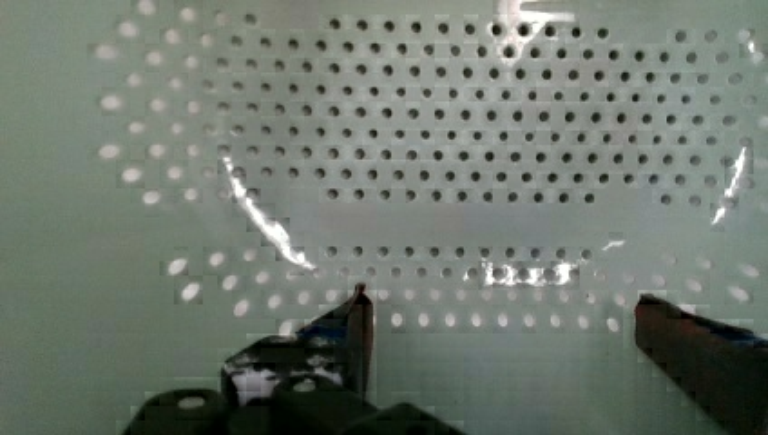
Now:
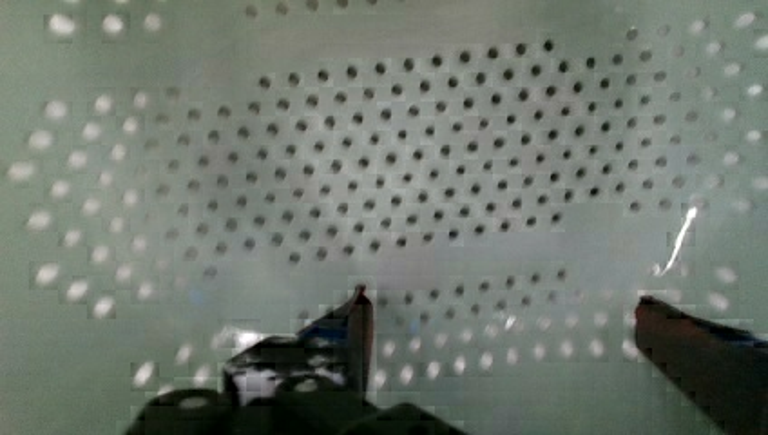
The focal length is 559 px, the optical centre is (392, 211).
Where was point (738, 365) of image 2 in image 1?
on the gripper
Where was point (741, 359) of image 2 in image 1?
on the gripper
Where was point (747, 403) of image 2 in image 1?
on the gripper
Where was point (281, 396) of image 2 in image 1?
on the gripper
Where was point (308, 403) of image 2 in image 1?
on the gripper
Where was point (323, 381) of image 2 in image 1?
on the gripper
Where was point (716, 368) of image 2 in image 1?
on the gripper
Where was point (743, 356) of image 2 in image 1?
on the gripper
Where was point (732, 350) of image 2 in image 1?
on the gripper
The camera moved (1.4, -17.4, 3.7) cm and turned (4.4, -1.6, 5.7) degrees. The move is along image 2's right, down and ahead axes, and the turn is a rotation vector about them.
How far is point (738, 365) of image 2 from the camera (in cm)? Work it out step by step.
In image 1: it moves with the camera, so can't triangulate
Depth ≈ 12.4 cm
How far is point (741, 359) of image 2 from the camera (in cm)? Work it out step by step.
In image 1: it moves with the camera, so can't triangulate
Depth ≈ 12.2 cm
